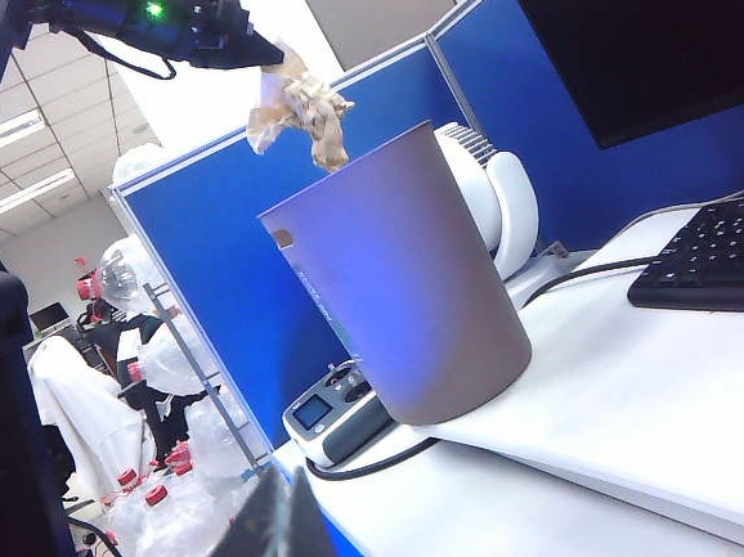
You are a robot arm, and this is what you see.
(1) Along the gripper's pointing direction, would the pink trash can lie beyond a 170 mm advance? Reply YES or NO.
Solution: YES
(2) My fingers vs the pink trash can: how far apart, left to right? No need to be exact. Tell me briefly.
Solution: Around 58 mm to the right.
